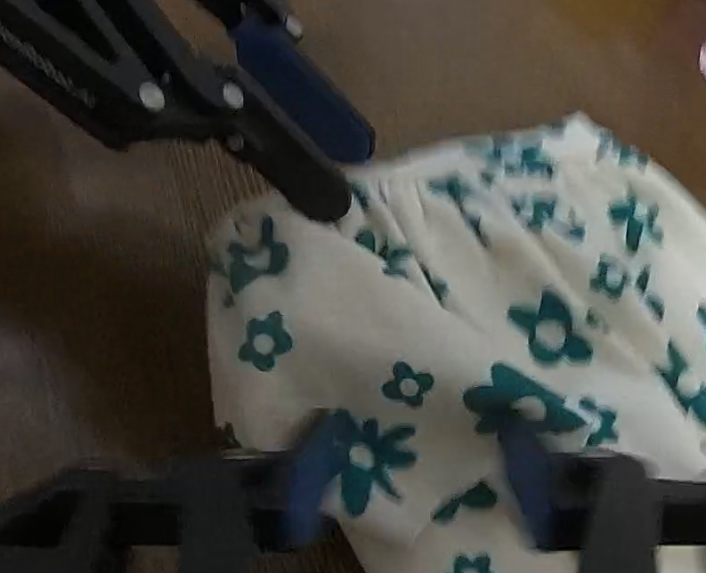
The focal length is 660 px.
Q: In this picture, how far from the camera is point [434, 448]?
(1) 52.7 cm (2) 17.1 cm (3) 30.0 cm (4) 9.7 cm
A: 2
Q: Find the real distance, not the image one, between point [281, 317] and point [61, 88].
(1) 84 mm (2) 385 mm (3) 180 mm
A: 1
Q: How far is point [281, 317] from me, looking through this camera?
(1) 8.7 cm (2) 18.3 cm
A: 2
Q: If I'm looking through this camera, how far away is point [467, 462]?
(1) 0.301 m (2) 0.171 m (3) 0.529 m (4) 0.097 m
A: 2
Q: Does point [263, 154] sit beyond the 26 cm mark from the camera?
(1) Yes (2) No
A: 2
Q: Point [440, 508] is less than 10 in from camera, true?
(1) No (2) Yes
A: 2
